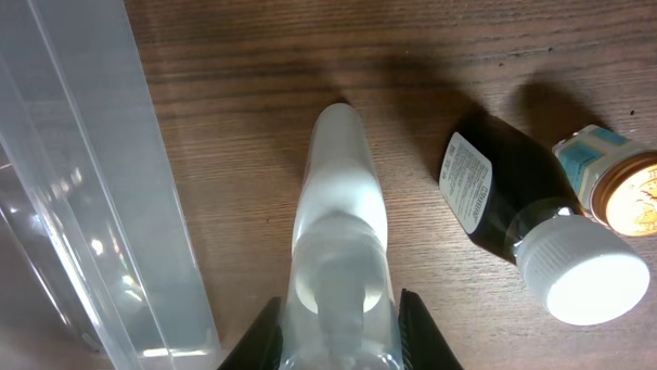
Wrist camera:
Seen from the camera, the gold-lidded jar at (625, 189) lies at a depth of 158 mm.
Seen from the camera, the white cap at (582, 271) lies at a depth of 101 mm.
Seen from the camera, the point at (246, 88) lies at a depth of 189 mm.
Seen from the camera, the point at (519, 118) lies at a depth of 195 mm.
